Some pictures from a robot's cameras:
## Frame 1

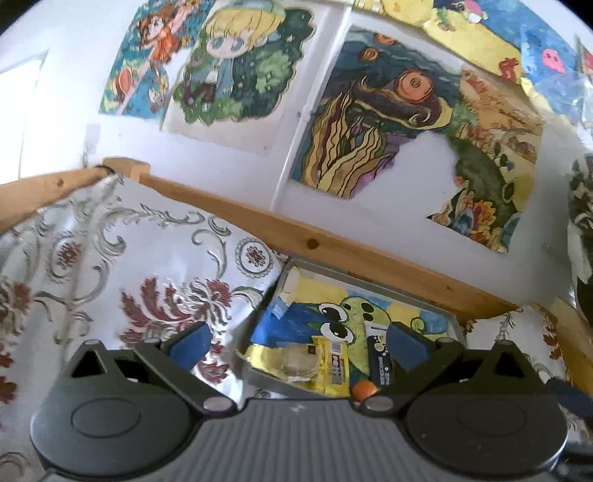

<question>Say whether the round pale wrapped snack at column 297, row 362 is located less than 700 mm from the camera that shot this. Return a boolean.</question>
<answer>true</answer>
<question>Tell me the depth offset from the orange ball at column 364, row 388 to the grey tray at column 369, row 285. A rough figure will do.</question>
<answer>approx. 198 mm</answer>
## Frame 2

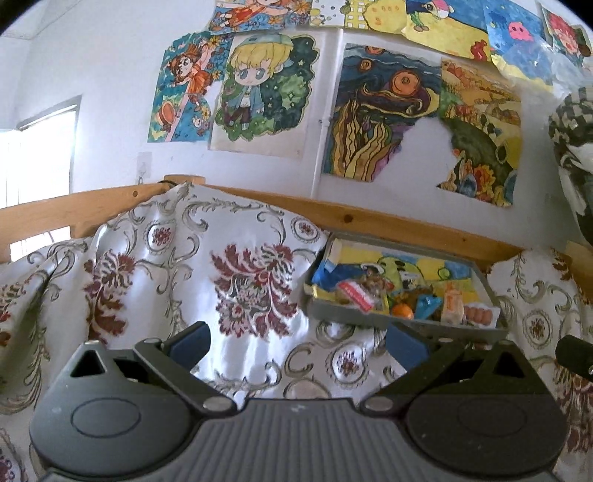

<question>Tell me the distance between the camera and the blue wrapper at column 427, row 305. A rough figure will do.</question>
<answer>approx. 411 mm</answer>
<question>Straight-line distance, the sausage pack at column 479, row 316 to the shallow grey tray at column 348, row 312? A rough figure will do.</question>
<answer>approx. 231 mm</answer>
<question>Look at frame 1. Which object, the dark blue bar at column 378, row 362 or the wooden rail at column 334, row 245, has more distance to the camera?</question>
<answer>the wooden rail</answer>
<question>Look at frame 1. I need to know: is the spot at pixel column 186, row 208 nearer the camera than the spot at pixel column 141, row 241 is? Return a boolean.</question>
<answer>false</answer>
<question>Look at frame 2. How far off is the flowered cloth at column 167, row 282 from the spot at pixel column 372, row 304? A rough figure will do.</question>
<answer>approx. 298 mm</answer>
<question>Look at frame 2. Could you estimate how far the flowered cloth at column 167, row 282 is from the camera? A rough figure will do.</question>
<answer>approx. 346 mm</answer>
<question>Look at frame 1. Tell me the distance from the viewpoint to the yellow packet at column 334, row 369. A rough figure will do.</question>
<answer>approx. 338 mm</answer>
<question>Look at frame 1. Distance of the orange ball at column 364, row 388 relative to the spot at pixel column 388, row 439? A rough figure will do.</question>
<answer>approx. 285 mm</answer>
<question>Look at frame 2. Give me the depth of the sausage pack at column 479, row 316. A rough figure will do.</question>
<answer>approx. 385 mm</answer>
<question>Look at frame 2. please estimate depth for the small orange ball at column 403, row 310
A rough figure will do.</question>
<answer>approx. 394 mm</answer>
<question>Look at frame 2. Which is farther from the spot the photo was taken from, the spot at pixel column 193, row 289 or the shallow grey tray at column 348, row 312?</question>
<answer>the shallow grey tray at column 348, row 312</answer>
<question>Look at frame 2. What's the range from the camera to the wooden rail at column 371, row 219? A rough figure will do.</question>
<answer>approx. 596 mm</answer>
